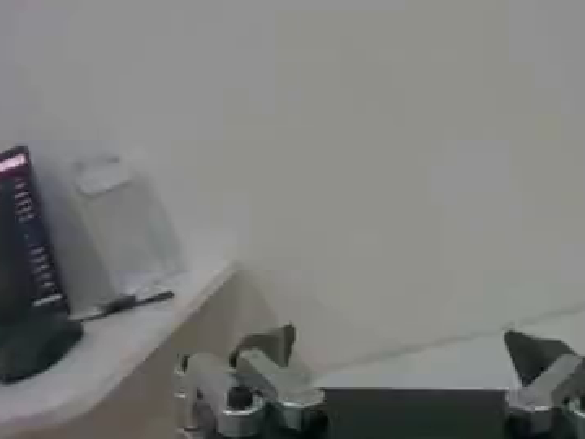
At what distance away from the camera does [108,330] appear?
0.698 m

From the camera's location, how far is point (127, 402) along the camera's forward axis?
958 mm

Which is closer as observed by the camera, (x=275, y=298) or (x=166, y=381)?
(x=275, y=298)

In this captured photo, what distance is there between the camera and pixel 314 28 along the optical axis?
713 millimetres

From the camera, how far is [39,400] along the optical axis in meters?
0.545

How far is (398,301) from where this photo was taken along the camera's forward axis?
2.541ft

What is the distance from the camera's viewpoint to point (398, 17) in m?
0.673

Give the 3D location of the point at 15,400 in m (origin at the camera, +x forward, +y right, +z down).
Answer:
(0.571, -0.265, 0.176)

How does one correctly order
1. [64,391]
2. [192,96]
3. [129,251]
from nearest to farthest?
[64,391] < [192,96] < [129,251]

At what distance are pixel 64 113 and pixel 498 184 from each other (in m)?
0.648

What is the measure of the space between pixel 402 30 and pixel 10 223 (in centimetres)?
65.0

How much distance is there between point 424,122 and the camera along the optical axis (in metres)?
0.697

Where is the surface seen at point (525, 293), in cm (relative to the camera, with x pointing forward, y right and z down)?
(71.2, 32.7, 10.4)

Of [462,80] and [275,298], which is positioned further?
[275,298]

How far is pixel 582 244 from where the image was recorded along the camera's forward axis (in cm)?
67.0

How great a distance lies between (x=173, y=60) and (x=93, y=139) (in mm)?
179

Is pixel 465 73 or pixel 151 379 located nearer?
pixel 465 73

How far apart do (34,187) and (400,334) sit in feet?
1.934

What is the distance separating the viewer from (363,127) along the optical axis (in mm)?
726

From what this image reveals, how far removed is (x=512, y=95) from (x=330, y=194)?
28.2 centimetres

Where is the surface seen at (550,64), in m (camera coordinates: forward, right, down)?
(0.626, 0.323, -0.195)

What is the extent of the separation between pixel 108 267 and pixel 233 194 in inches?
9.84

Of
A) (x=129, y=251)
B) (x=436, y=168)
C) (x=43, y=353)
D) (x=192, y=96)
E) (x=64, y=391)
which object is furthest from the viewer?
(x=129, y=251)
